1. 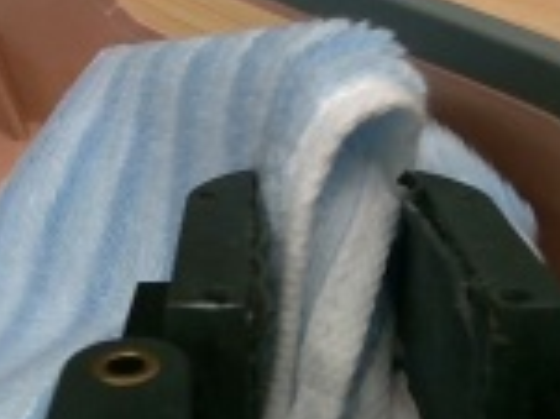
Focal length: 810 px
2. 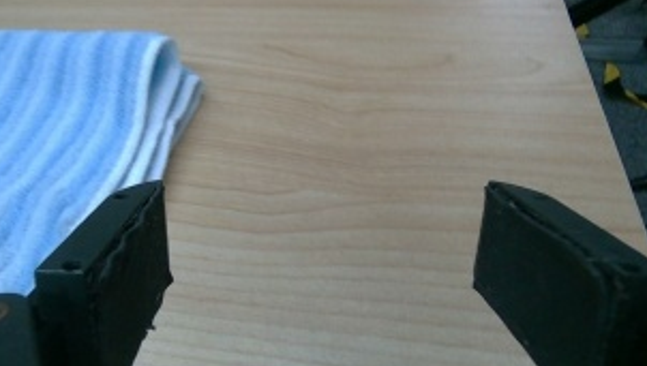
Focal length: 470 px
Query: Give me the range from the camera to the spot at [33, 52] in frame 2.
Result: 0.20 metres
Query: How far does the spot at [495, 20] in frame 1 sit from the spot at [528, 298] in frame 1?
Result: 0.07 metres
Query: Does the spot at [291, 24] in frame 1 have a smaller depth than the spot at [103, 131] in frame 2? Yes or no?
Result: Yes
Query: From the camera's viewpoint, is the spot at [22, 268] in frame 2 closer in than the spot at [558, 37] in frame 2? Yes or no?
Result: Yes
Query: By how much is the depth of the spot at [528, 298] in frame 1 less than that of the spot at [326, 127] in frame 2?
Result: 0.14 metres
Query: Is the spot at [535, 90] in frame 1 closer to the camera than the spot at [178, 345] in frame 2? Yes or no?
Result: Yes
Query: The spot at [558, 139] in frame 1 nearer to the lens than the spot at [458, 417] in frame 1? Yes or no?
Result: No
